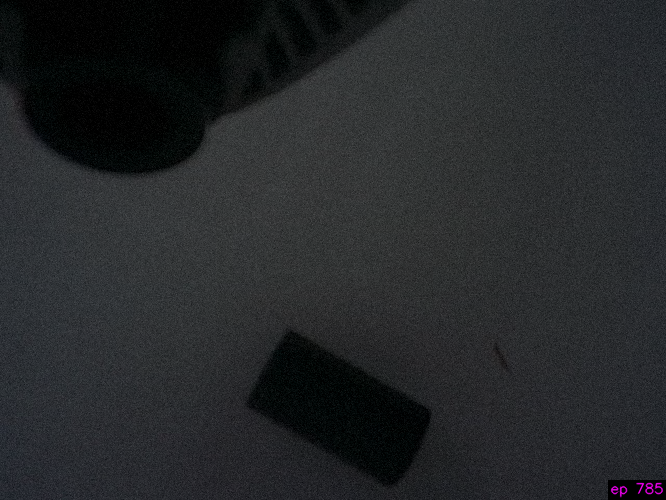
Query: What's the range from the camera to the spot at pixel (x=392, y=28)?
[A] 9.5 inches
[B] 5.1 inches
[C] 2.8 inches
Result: [A] 9.5 inches
